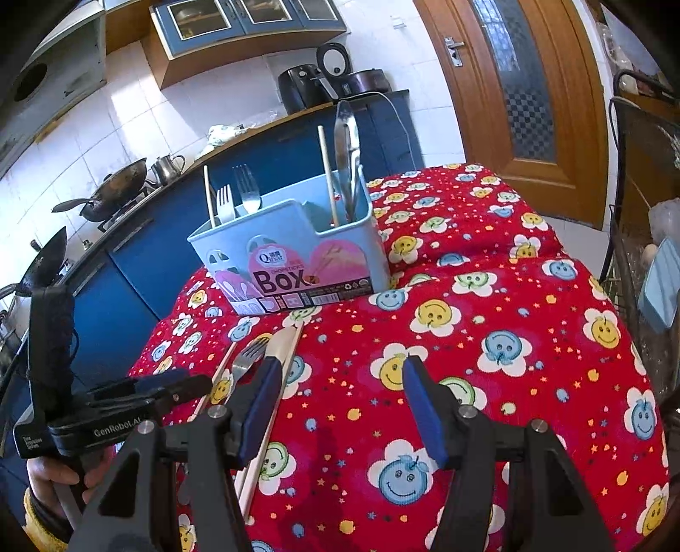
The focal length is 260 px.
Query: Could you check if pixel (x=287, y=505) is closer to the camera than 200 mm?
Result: yep
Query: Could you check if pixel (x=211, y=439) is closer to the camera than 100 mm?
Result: yep
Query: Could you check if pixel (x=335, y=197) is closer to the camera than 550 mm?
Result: yep
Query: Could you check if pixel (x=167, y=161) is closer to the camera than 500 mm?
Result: nope
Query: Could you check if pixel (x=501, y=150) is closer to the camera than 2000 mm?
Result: yep
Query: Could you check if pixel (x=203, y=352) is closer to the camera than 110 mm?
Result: nope
